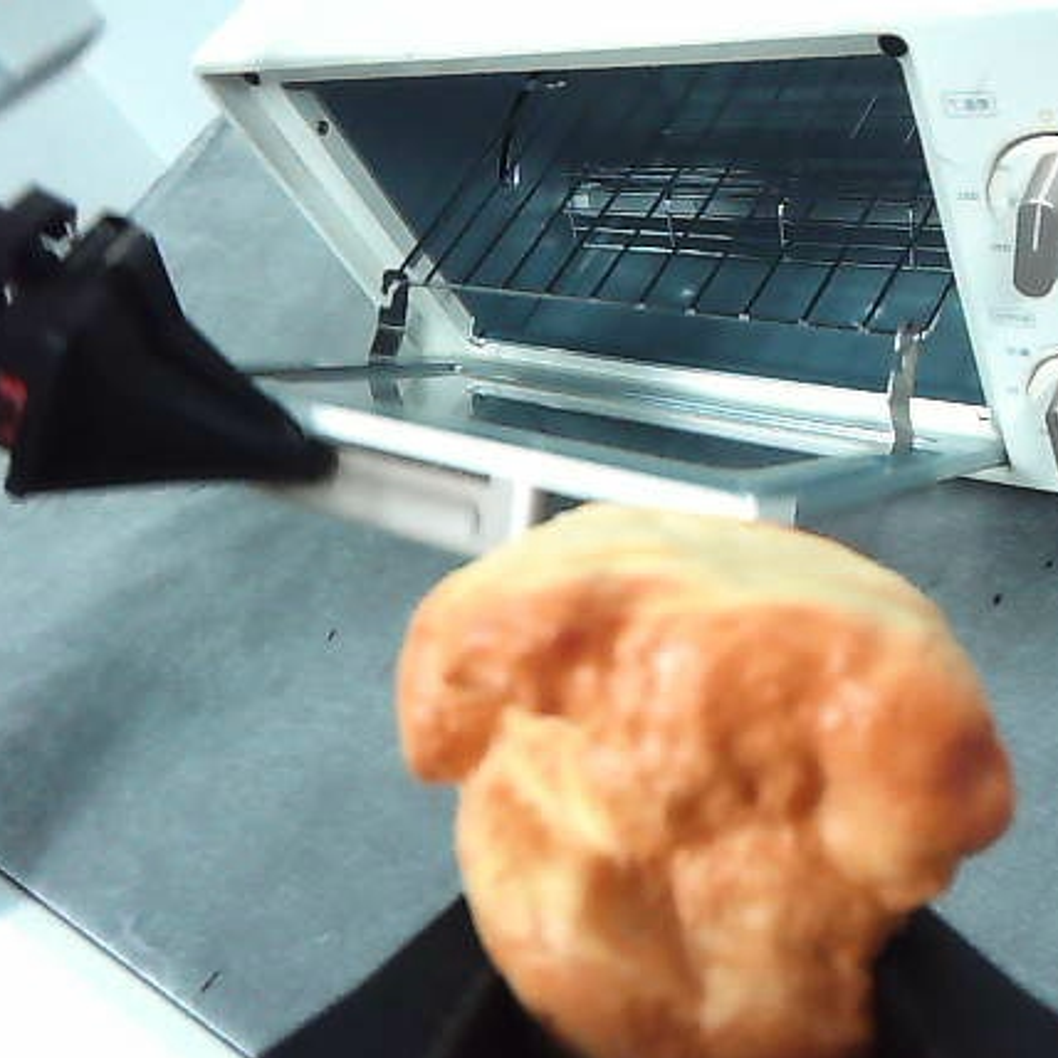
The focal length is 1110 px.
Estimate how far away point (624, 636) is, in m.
0.082
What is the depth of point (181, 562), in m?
0.598
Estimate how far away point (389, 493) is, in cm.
34.2
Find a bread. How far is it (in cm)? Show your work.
Position in the image: (713, 730)
Endpoints: (406, 646), (902, 914)
Apparent span = sqrt((902 - 406)^2 + (914 - 646)^2) = 564 px
Physical span ≈ 4.3 cm
Distance = focal length * physical span / apparent span = 1110 * 4.3 / 564 = 8.5 cm
